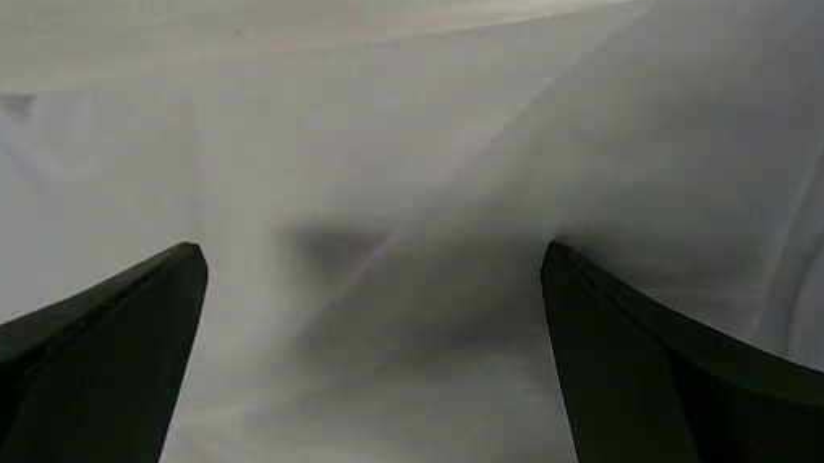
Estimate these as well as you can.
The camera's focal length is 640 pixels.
Query: Are my fingertips within 0.2 m of the white cloth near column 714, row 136?
Result: Yep
